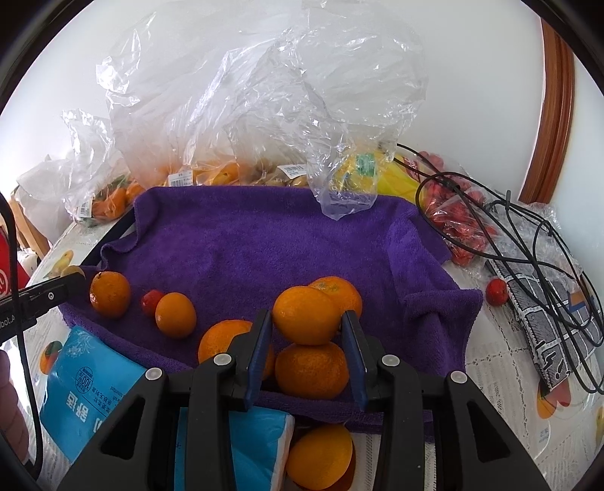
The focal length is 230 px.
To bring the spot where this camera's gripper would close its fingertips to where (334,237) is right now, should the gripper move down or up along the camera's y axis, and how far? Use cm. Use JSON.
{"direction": "up", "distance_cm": 5.7}

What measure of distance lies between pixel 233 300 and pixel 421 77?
0.223m

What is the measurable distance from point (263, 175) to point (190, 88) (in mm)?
138

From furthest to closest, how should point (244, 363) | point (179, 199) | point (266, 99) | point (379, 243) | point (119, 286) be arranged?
1. point (179, 199)
2. point (379, 243)
3. point (266, 99)
4. point (119, 286)
5. point (244, 363)

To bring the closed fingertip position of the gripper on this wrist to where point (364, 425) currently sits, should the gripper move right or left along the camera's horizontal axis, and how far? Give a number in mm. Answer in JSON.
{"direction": "right", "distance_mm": 31}

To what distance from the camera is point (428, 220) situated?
0.205 meters

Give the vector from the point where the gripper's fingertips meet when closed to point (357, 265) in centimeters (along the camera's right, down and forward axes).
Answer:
(4.5, -2.9, 7.8)

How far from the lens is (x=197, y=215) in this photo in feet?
0.861

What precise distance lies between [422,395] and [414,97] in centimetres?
19.7

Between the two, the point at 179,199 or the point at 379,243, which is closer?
the point at 379,243

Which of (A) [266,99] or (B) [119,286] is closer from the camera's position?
(B) [119,286]

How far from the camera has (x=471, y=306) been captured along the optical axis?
0.400ft

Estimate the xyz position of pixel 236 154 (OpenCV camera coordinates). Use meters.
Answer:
(-0.082, -0.121, 0.246)

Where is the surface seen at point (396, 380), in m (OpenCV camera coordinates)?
(0.030, 0.041, 0.065)

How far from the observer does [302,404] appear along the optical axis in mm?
95

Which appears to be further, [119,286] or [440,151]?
[440,151]

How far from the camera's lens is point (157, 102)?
14.9 centimetres

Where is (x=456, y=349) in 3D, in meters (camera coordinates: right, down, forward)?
(0.103, 0.063, 0.126)

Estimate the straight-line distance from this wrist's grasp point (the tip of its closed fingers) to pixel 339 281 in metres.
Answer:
0.038

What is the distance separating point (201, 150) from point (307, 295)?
229 mm

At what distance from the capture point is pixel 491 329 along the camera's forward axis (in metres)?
0.150

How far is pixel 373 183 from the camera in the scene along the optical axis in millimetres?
234

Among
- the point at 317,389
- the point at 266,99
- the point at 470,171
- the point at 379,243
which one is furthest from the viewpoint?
the point at 470,171

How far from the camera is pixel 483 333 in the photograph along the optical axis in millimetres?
149

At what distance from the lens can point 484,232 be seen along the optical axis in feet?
0.615

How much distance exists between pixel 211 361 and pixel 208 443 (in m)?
0.036

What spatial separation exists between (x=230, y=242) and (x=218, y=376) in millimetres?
178
